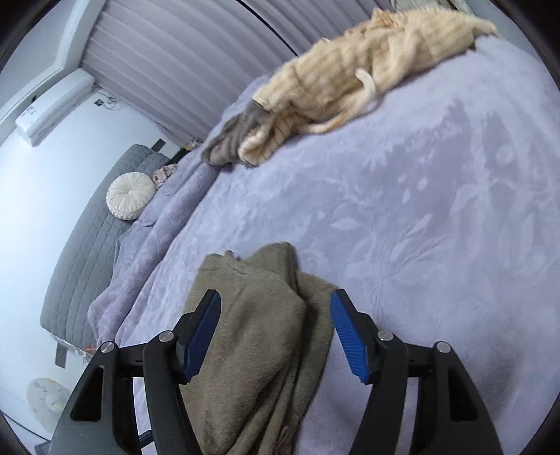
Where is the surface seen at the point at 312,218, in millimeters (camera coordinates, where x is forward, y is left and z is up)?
(234, -41, 23)

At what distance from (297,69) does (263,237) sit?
0.286m

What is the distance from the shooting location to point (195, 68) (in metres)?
1.193

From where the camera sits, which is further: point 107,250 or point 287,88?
point 107,250

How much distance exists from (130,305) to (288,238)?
0.668 m

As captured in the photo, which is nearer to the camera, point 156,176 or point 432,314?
point 432,314

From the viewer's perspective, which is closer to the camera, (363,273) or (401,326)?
(401,326)

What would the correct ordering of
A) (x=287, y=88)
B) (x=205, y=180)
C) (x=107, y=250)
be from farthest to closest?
1. (x=107, y=250)
2. (x=205, y=180)
3. (x=287, y=88)

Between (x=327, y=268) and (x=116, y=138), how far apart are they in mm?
2162

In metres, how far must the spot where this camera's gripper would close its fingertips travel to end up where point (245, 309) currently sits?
0.070

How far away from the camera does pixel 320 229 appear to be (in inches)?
8.69

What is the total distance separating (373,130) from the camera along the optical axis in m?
0.225

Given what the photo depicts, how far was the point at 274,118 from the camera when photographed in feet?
1.126

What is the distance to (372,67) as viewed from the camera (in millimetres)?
246

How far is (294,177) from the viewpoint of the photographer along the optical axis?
27.9 centimetres

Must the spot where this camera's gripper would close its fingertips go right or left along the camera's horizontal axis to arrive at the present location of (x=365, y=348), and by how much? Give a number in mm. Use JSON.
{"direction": "right", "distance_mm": 33}

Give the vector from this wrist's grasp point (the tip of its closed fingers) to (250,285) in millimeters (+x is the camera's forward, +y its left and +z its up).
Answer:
(74, 24, -7)

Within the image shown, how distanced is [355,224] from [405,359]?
0.151 m

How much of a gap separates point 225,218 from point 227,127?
1.181 feet

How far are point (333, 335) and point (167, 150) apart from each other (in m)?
2.300

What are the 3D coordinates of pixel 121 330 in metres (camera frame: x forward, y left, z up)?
(0.584, 0.552, -0.329)

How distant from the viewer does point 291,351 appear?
0.505ft

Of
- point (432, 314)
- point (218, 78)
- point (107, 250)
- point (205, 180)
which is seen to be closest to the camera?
point (432, 314)

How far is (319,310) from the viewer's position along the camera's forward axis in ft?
0.563

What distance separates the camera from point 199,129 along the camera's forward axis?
1789mm

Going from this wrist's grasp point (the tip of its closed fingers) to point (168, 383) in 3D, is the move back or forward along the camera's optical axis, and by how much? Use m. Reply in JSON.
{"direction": "back", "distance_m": 0.080}

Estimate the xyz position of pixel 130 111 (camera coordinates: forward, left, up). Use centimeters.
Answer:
(154.8, 148.0, 131.2)
